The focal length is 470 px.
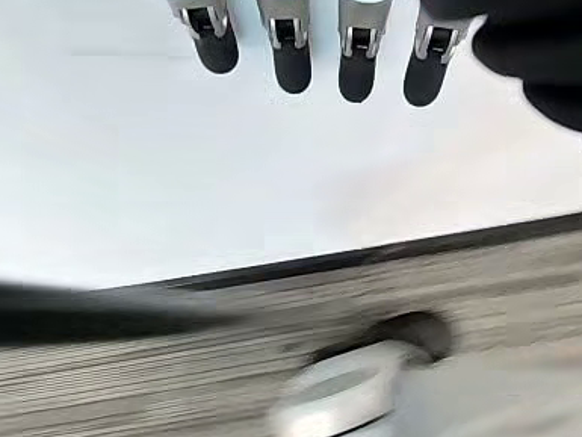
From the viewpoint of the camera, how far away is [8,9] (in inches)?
5.63

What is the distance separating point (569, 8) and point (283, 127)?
136 millimetres

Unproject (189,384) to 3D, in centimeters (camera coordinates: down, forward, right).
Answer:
(18.9, 55.6, -11.4)

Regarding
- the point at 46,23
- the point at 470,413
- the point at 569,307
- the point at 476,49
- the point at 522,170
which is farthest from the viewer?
the point at 569,307

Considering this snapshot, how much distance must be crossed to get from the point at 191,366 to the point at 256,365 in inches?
2.97

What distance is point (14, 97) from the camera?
0.582 feet

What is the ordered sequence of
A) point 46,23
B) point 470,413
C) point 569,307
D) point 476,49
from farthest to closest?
point 569,307
point 470,413
point 46,23
point 476,49

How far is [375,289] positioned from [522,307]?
164 millimetres

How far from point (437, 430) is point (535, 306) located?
0.387 meters

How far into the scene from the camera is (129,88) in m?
0.175

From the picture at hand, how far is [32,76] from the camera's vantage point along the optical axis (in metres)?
0.169

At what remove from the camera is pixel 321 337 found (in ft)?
1.790

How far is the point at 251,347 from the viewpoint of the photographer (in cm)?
55.4

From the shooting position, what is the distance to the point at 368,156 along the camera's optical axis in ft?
0.785

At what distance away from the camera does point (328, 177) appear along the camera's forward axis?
25.8 centimetres

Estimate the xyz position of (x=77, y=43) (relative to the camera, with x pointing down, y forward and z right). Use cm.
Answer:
(-5.6, 15.4, -6.7)

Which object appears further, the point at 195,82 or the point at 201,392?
the point at 201,392

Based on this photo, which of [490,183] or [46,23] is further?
[490,183]

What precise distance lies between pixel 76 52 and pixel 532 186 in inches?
10.98

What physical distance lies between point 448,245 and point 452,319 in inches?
3.31

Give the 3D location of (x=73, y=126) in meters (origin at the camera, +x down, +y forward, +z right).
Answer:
(-0.037, 0.195, -0.086)

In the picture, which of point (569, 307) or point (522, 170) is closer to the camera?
point (522, 170)

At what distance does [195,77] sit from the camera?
171 millimetres
